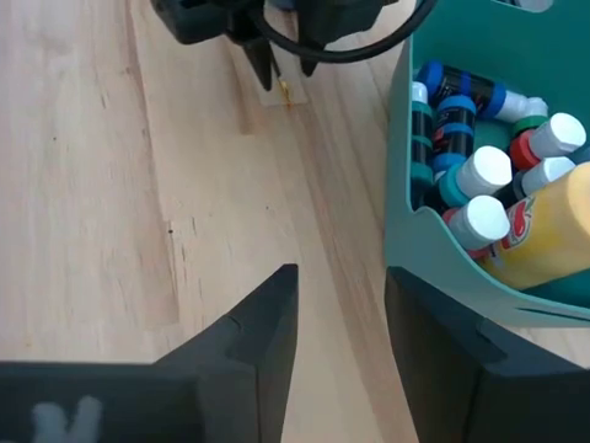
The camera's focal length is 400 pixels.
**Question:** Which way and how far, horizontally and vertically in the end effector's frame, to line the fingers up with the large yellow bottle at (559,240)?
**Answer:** 11.6 centimeters to the right, 2.2 centimeters down

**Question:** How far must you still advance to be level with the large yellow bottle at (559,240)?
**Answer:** 8.9 centimeters

